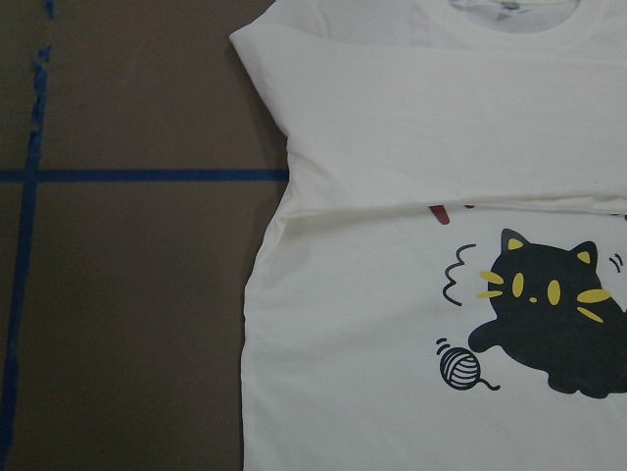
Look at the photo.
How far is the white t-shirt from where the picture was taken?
35.1cm
